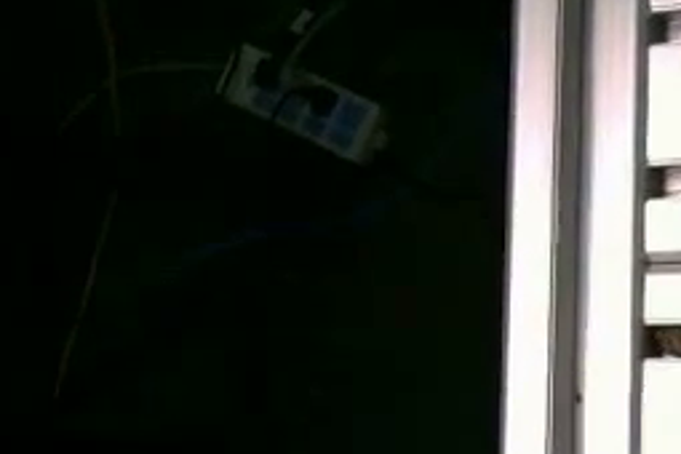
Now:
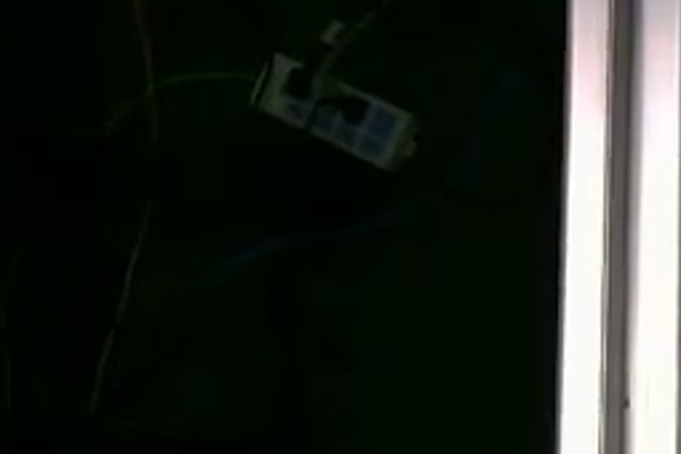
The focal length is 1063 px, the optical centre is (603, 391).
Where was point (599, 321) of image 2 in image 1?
[547, 310]
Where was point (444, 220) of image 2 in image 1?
[413, 214]
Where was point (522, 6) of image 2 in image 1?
out of view
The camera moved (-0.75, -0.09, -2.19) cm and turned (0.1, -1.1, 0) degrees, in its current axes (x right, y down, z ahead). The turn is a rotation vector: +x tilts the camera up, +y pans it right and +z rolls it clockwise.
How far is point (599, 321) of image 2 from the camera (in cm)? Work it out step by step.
In image 1: (547, 310)
Lens distortion: small
With the camera's turn undone = (547, 310) rotated by (-0.1, 1.1, 0) degrees = (567, 312)
Disparity in x = 567 − 599 = -32 px
Pixels from centre = 567 − 603 = -36 px
Depth = (focal length × move right − pixels from centre × move ahead) / disparity = (1063 × (-0.75) − (-36) × (-2.19)) / (-32) = (-797.25 − 78.84) / (-32) = -876.09 / (-32) = 27.4 cm
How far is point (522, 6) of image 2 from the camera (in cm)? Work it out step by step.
In image 1: out of view, so can't triangulate
Depth ≈ 121.7 cm
